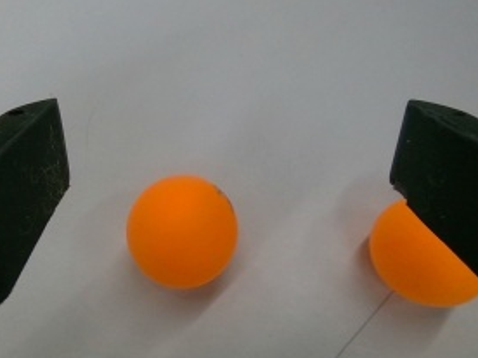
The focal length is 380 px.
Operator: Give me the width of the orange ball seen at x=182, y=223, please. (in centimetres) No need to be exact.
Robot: 4
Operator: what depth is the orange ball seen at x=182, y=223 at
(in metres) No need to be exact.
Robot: 0.12
